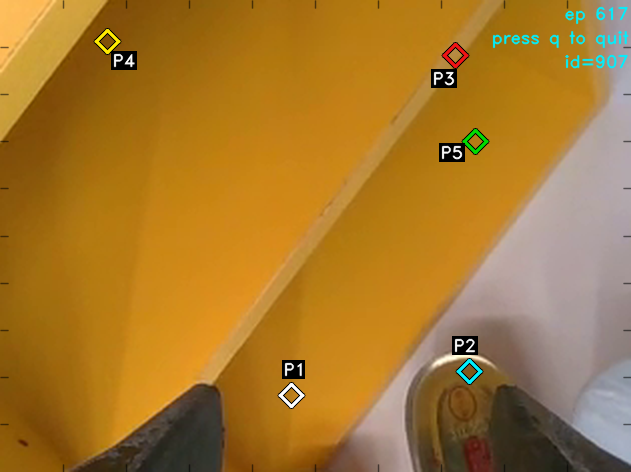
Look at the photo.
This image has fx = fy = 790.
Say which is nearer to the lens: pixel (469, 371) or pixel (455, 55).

Pixel (455, 55).

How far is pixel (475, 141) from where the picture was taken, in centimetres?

51.3cm.

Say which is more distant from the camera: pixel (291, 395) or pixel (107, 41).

Pixel (291, 395).

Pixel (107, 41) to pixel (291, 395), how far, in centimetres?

23.8cm.

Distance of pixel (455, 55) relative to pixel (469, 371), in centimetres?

18.2cm.

